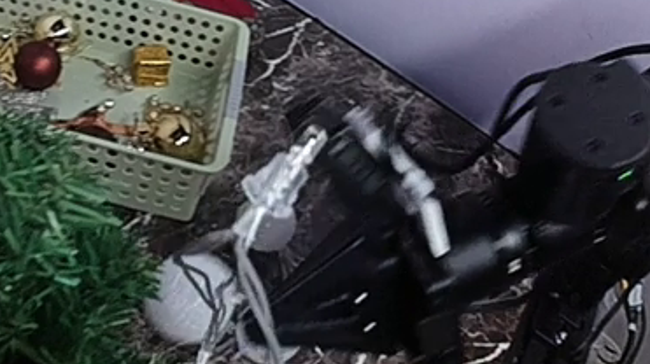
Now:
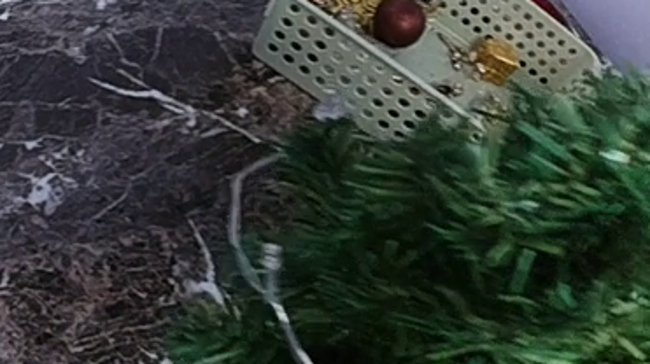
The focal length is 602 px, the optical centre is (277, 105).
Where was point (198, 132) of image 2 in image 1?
out of view
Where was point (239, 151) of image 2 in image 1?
out of view
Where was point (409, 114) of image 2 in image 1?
hidden
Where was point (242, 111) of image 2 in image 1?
out of view
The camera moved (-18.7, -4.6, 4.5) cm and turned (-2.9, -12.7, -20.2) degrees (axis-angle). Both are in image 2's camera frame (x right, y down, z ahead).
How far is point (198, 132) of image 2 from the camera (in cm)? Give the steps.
Same point in image 1: out of view, so can't triangulate
Depth by eye: about 42.2 cm
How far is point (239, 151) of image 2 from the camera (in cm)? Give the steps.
Same point in image 1: out of view, so can't triangulate
Depth by eye: about 42.5 cm
